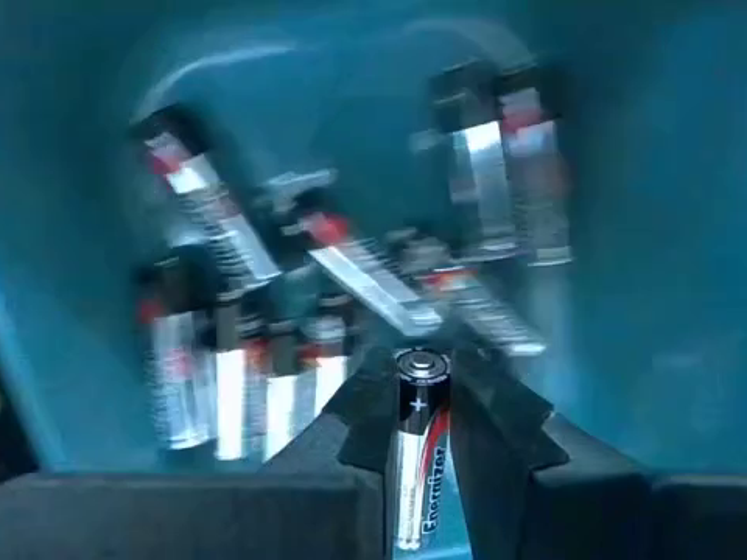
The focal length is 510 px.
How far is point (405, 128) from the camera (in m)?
0.135
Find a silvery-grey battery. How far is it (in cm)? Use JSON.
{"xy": [466, 111], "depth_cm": 12.9}
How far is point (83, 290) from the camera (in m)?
0.126
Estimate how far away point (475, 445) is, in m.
0.081
